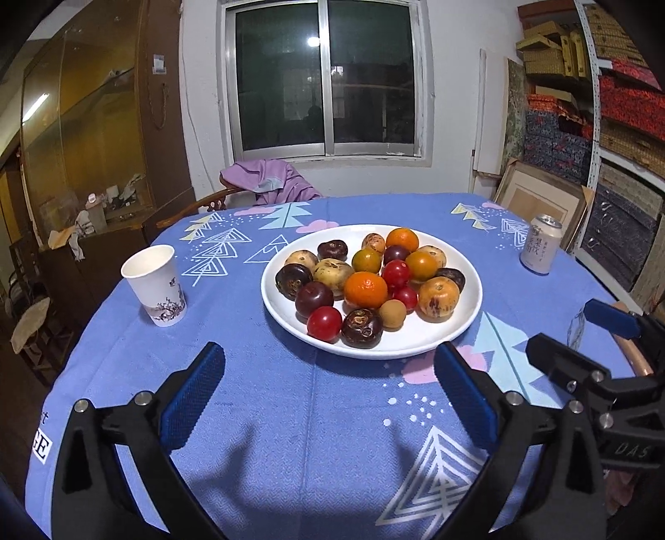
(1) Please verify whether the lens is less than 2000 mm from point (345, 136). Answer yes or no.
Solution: yes
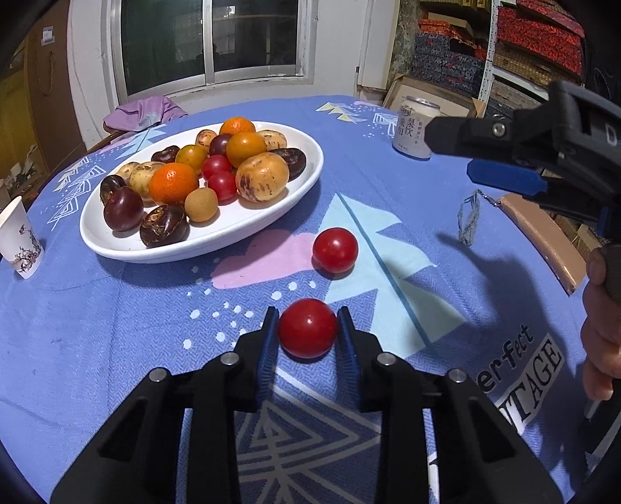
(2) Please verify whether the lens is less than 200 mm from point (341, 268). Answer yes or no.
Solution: yes
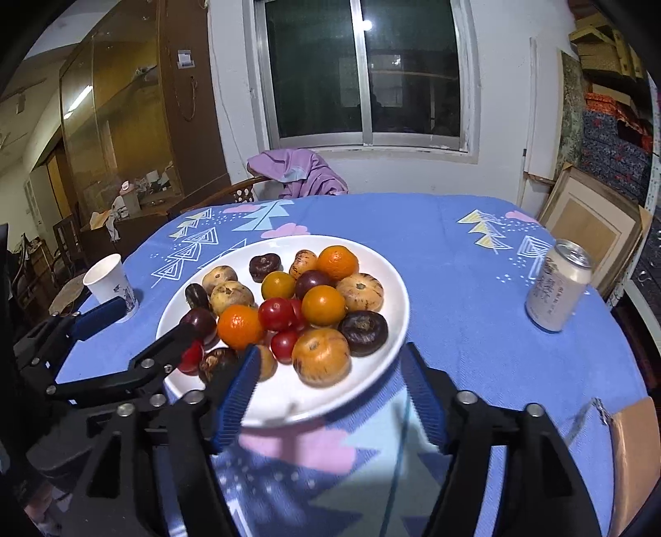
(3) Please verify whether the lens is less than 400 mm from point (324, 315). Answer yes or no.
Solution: yes
